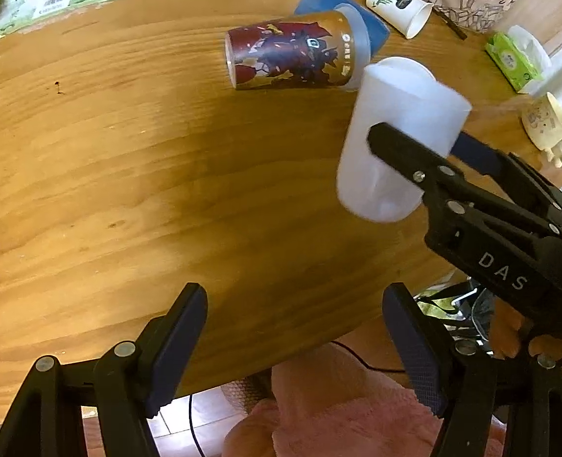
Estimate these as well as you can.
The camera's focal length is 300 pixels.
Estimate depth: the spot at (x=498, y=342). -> 12.3 centimetres or so.
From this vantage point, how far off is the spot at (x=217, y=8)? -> 28.5 centimetres from the camera.
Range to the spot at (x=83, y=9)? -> Depth: 24.1 centimetres.
